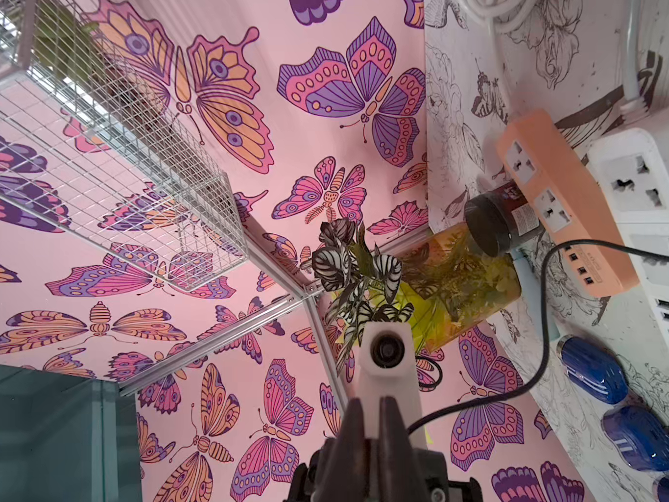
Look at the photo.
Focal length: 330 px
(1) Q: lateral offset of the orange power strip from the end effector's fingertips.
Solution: Right 15.3 centimetres
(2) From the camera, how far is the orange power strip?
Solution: 27.5 centimetres
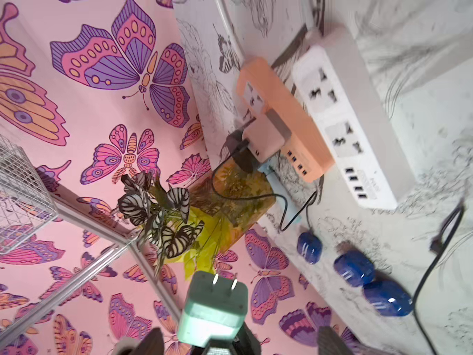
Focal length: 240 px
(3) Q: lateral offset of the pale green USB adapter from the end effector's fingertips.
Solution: Left 1.6 centimetres
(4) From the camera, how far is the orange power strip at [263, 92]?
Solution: 28.6 centimetres
